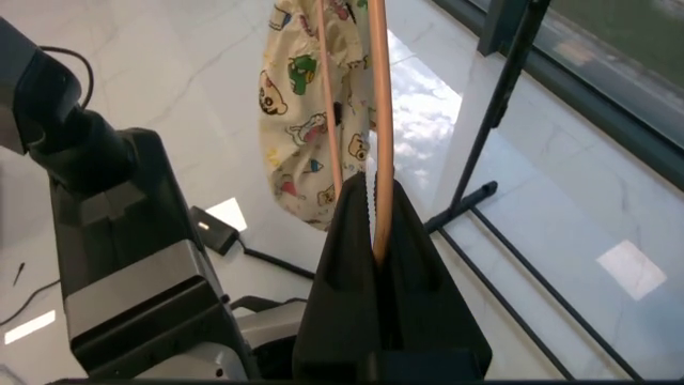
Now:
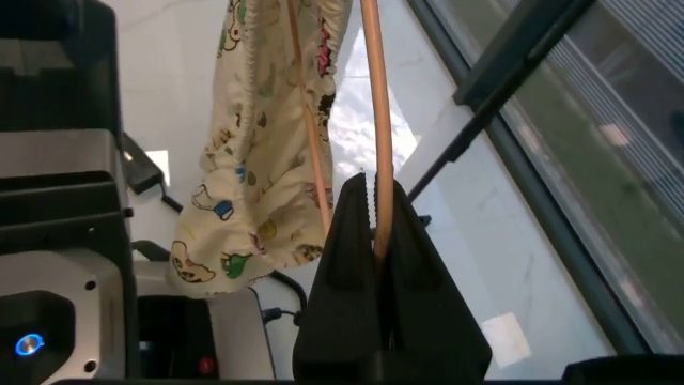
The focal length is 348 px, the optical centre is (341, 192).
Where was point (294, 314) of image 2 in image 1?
hidden
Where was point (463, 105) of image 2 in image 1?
[491, 54]
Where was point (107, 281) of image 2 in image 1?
[230, 365]
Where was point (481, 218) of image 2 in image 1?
[552, 162]
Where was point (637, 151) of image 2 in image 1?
out of view
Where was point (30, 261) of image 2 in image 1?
[172, 366]
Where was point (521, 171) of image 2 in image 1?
[579, 97]
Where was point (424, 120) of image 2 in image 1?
[457, 85]
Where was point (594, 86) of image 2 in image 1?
out of view
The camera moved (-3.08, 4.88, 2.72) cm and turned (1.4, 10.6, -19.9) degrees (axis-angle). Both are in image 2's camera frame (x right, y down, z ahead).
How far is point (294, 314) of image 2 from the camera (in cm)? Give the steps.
Match in image 1: hidden, so can't triangulate
Estimated depth ≈ 98.0 cm
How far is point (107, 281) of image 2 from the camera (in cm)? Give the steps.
Match in image 1: (230, 365)
Lens distortion: small
Corrected for the turn = (230, 365) rotated by (-1.4, -10.6, 19.9) degrees = (91, 328)
Disparity in y = 328 − 281 = 47 px
Pixels from centre = 328 − 192 = 136 px
Depth = (focal length × move down − pixels from centre × move ahead) / disparity = (348 × 4.88 − 136 × 2.72) / 47 = (1698.24 − 369.92) / 47 = 1328.32 / 47 = 28.3 cm
